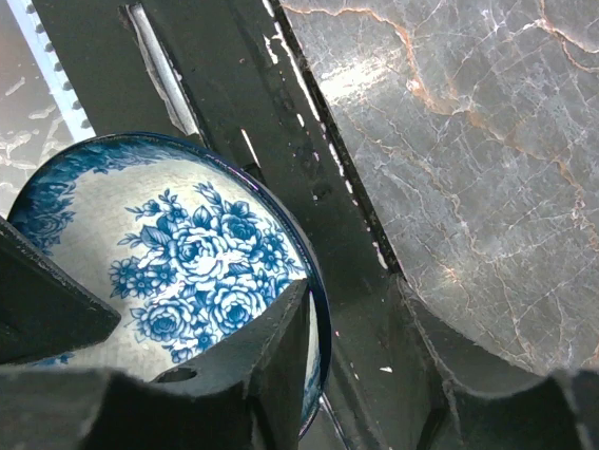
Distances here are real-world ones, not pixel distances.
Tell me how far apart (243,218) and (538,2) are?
0.17m

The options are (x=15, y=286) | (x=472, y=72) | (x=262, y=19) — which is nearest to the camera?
(x=15, y=286)

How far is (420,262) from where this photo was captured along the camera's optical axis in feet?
0.74

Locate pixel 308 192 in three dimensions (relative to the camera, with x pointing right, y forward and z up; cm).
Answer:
(0.5, 23.6, 1.6)

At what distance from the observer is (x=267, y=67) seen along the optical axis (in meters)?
0.24

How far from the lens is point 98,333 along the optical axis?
182 millimetres

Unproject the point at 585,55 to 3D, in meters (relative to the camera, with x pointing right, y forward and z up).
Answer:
(0.134, 0.200, 0.080)

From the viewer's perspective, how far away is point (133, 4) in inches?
9.68

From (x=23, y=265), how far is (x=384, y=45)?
0.18 m

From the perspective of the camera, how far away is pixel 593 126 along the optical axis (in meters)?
0.20

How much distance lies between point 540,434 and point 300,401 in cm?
8.7

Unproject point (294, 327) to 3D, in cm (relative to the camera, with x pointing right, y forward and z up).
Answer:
(-0.1, 10.4, -2.3)

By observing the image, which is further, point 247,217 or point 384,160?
point 384,160

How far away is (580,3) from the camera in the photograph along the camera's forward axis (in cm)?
19.9

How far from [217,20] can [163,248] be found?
0.12 meters

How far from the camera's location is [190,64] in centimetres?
24.3

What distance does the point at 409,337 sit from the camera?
93 mm

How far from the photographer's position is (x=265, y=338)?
9.4 cm

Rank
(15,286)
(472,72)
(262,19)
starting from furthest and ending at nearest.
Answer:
(262,19) → (472,72) → (15,286)

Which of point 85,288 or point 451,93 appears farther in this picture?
point 451,93

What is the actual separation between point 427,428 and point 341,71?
195 mm

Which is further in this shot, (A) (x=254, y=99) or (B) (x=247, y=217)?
(A) (x=254, y=99)

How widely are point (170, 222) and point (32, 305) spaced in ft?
0.17
